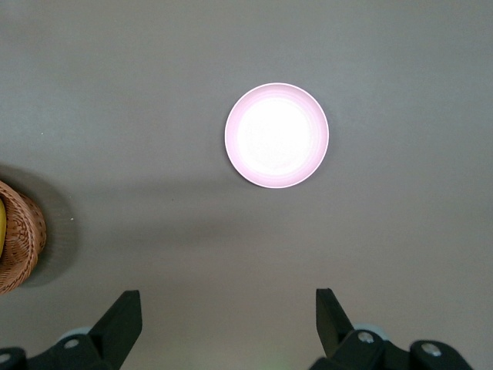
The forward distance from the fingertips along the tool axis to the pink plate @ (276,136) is 424 millimeters.
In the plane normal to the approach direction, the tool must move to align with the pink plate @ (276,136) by 68 millimeters to the right and 106 millimeters up.
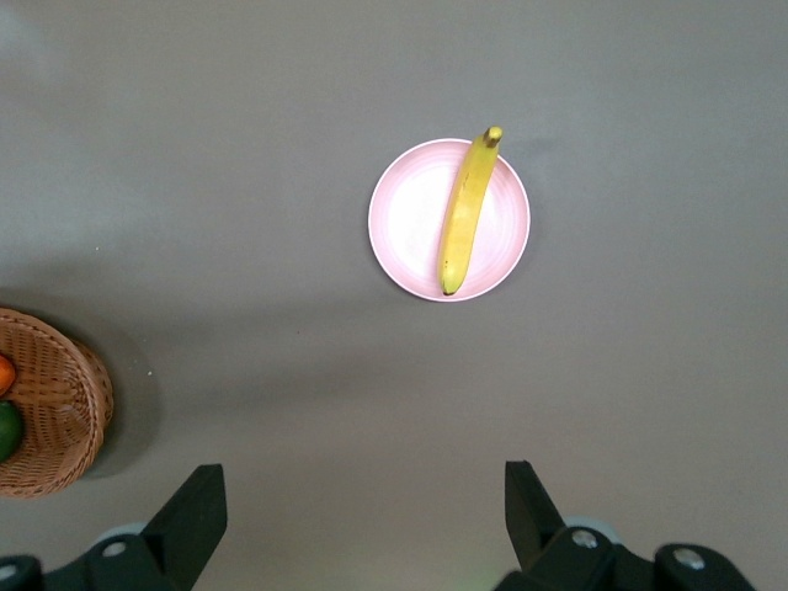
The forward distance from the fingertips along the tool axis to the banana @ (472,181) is 402 millimeters.
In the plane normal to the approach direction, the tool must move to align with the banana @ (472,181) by 101 millimeters to the right and 147 millimeters up.
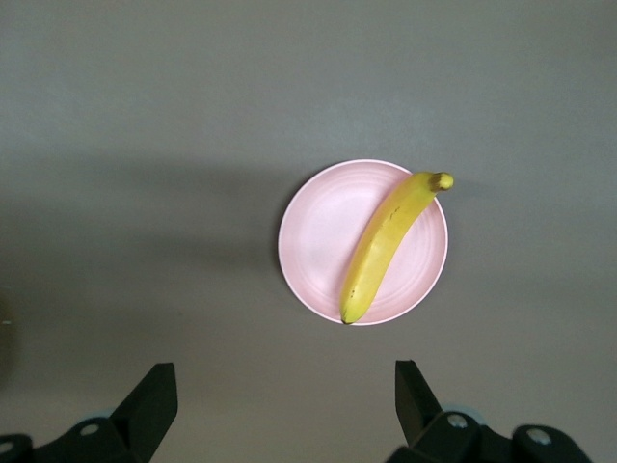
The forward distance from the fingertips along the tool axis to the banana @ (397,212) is 241 millimeters.
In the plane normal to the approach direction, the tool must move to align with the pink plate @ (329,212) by 35 millimeters to the right and 52 millimeters up.
